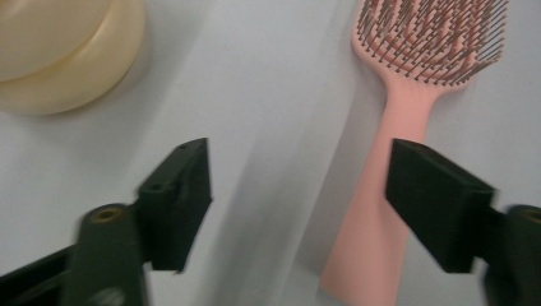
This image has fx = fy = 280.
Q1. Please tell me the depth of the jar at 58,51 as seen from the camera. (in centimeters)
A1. 11.5 centimeters or so.

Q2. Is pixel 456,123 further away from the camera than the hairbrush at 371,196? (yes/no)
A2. Yes

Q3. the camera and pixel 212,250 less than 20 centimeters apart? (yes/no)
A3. Yes

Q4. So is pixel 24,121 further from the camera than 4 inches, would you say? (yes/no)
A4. Yes

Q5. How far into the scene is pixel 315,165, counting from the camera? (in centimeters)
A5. Roughly 14.9 centimeters from the viewpoint.

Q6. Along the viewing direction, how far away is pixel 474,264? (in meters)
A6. The camera is 0.070 meters from pixel 474,264.

